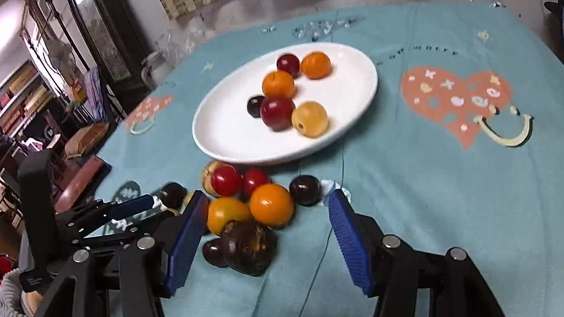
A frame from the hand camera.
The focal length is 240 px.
<question>Where the plate at pixel (226, 132) currently is, that's where the dark wrinkled fruit at pixel (305, 189) should go; what's the move in the camera's left/right, up/down and forward/back directions? Round it.</question>
<answer>left 9 cm; up 5 cm; forward 13 cm</answer>
<question>To reach where the big orange at pixel (278, 84) sits, must the dark wrinkled fruit at pixel (305, 189) move closer to the camera or farther from the camera?</question>
<answer>farther</answer>
<question>Is the dark wrinkled fruit at pixel (305, 189) under 1.5 cm wide? Reply YES or NO.</question>
<answer>NO</answer>
<question>If the robot picked up the big orange at pixel (278, 84), which way would it have to carry it in the image to reach the dark wrinkled fruit at pixel (305, 189), down or up?</question>
<answer>down</answer>
